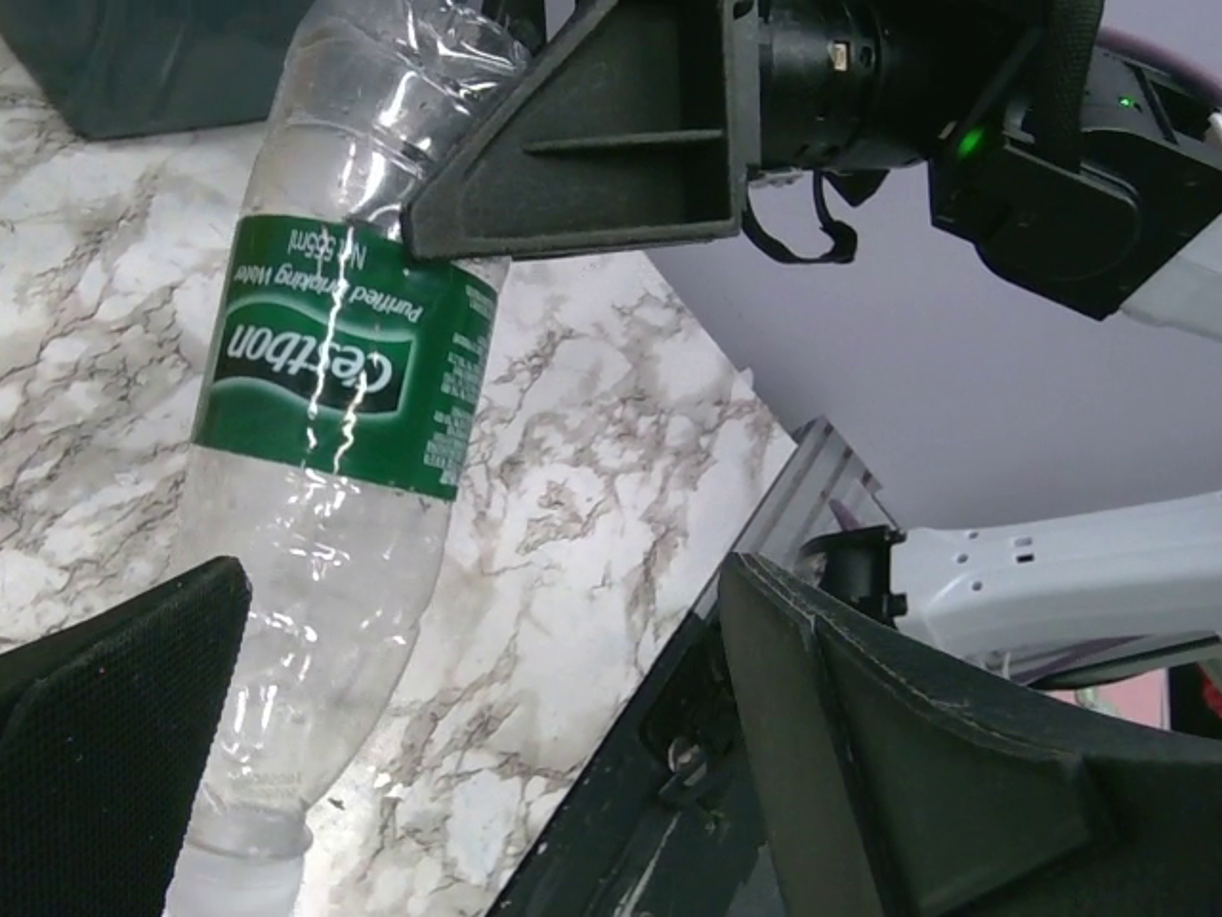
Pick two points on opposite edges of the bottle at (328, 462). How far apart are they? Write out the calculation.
Physical size ~ 6.2 cm
Opposite edges: (194, 433), (455, 490)
Apparent size = sqrt((455 - 194)**2 + (490 - 433)**2) = 267 px
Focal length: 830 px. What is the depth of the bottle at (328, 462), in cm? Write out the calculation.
Depth = focal length * physical size / apparent size = 830 * 6.2 / 267 = 19.3 cm
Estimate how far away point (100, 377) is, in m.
0.408
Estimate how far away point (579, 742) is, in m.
0.481
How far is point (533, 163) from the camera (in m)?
0.191
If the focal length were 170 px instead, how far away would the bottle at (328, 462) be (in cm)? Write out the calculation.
Depth = focal length * physical size / apparent size = 170 * 6.2 / 267 = 3.9 cm
